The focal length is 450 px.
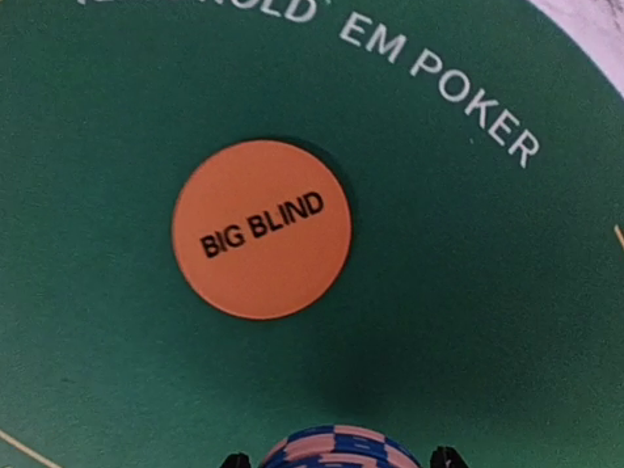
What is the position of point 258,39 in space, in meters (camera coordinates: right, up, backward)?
(-0.017, 0.059, -0.128)

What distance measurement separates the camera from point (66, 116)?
0.126 m

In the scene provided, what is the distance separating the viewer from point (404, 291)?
0.408 feet

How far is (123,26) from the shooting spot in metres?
0.128

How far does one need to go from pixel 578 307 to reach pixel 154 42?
15.8 centimetres

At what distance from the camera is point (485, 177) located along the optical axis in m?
0.127

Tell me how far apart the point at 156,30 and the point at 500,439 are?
168 millimetres

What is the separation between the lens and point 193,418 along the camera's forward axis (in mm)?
122

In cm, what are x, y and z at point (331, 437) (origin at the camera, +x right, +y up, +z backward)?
(0.3, -4.0, -8.3)

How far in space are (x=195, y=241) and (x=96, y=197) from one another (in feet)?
0.116

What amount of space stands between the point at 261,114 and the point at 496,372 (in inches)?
4.06

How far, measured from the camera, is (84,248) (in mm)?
124

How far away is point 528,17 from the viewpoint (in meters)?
0.131

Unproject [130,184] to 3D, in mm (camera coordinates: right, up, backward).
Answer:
(-53, 15, -125)

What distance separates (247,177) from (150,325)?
5.1 cm

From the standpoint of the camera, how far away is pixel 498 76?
0.422 ft

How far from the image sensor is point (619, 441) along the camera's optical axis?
12.2 centimetres
